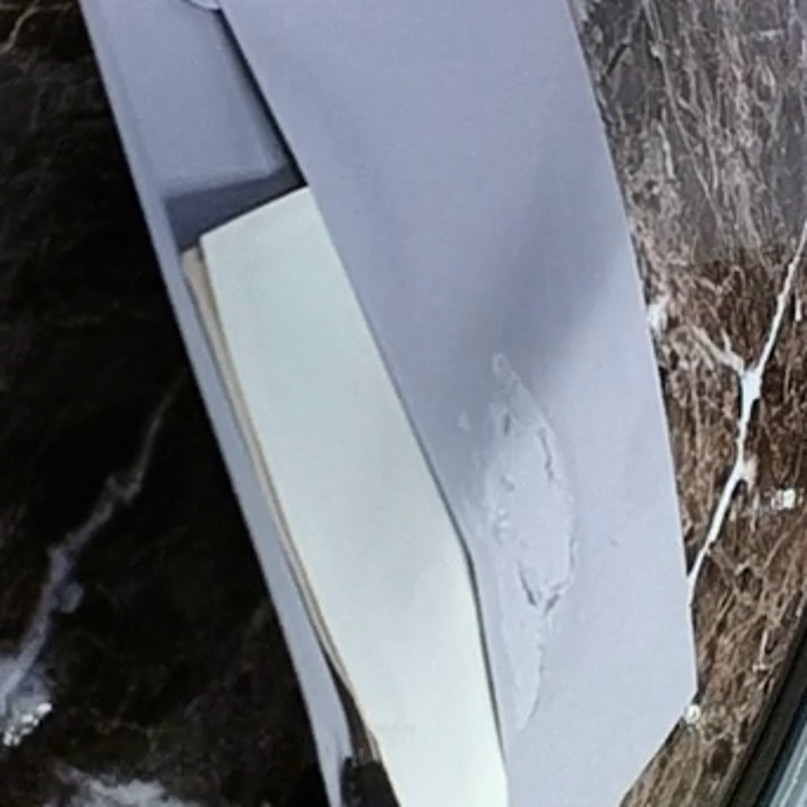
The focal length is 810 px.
the envelope near [378, 55] depth along approach from fingertips	0.078 m
the envelope near [378, 55] side-to-side offset from the gripper axis	0.006 m right
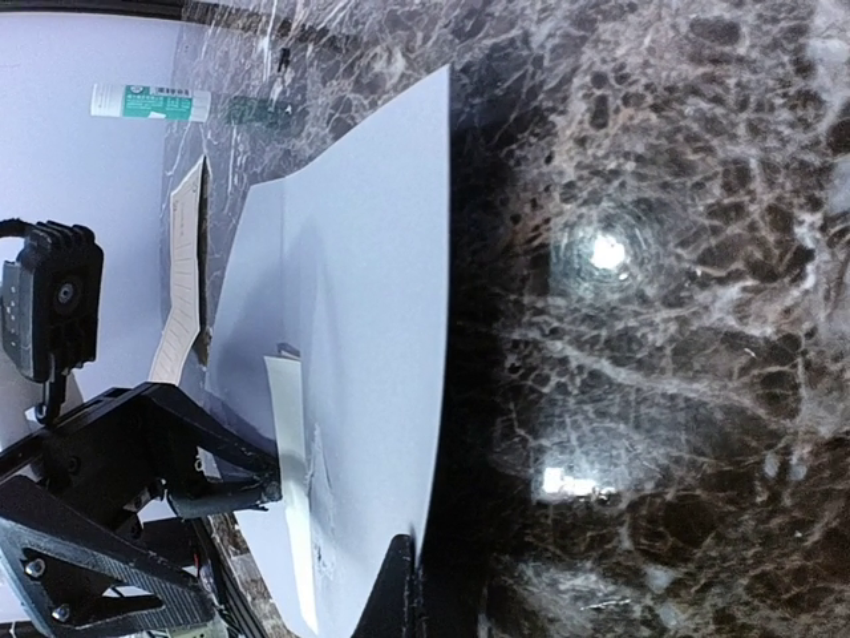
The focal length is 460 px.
the green label near [142, 100] depth along approach from fingertips	0.231 m
the green label near [142, 100] side-to-side offset from the gripper axis	0.189 m left
